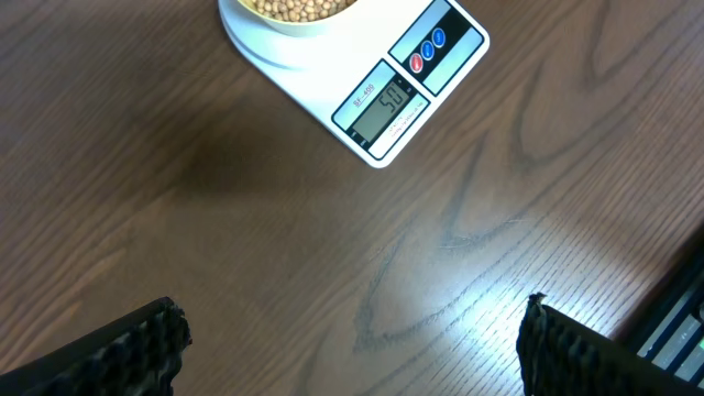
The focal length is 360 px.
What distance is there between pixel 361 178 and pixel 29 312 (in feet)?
1.027

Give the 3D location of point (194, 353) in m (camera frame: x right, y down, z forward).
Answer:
(-0.139, 0.134, 0.307)

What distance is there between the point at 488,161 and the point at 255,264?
223mm

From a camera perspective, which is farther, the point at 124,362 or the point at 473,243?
the point at 473,243

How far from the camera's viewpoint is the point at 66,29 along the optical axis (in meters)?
0.320

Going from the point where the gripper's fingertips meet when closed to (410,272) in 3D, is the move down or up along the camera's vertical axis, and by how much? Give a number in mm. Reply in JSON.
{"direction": "down", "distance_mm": 30}

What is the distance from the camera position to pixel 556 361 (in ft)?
0.272

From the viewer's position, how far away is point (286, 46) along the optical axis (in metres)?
0.282

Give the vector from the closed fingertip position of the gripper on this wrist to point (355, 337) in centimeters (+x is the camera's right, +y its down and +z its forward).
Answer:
(0.2, 8.5, 21.2)

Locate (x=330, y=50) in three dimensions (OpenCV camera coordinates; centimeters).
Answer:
(-2.0, -12.1, 29.0)

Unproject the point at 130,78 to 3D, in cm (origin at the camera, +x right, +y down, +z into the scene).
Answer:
(-20.2, -10.8, 31.8)

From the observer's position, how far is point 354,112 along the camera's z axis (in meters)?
0.296

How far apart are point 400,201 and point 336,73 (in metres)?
0.121

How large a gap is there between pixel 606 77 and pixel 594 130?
1.94 inches

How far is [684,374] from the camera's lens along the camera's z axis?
28.9 centimetres

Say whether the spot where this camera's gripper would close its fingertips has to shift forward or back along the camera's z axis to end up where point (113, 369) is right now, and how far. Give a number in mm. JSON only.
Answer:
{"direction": "back", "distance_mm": 23}

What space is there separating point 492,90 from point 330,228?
18.8 cm

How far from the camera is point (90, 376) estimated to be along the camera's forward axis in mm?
65

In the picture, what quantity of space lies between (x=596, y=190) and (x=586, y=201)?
13 mm

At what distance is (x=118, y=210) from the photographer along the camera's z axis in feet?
1.026

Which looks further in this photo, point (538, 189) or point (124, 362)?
point (538, 189)

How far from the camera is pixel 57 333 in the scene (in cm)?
30.8

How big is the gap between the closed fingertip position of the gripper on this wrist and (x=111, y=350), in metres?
0.054

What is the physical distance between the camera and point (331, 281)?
309mm

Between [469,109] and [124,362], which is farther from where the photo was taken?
[469,109]
